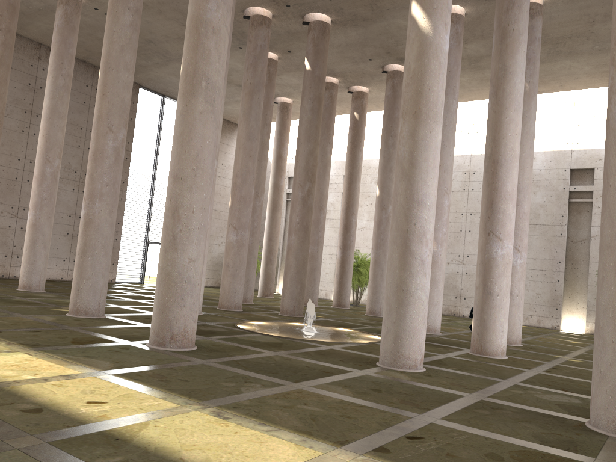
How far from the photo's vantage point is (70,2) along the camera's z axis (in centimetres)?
1861

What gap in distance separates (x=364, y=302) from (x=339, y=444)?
81.9 feet

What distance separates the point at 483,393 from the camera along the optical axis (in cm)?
806

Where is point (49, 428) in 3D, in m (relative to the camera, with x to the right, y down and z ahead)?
(-2.26, 1.72, 4.66)

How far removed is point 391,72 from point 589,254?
1182 cm

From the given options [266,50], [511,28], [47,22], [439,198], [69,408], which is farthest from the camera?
[47,22]

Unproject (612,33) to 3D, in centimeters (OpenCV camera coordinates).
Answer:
(399, -259, 701)

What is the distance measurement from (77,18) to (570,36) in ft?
56.6

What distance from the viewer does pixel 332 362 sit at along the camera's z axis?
951 centimetres

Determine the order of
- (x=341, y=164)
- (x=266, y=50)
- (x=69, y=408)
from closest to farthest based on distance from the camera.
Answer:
(x=69, y=408)
(x=266, y=50)
(x=341, y=164)

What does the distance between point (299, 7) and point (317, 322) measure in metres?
10.6

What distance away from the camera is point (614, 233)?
257 inches

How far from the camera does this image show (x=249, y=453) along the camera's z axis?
178 inches

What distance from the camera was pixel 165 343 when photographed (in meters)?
9.16

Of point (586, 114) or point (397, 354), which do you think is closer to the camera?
point (397, 354)

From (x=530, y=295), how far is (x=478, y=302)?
13.8 metres

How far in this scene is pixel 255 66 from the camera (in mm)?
18493

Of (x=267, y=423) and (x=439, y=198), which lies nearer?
(x=267, y=423)

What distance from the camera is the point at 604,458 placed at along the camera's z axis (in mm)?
5354

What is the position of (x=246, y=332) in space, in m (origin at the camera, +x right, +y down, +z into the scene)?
(-1.43, 2.38, 12.45)

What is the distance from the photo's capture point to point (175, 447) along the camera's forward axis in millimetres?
4468

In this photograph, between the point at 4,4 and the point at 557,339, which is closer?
the point at 4,4

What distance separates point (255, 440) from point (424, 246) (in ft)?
18.4
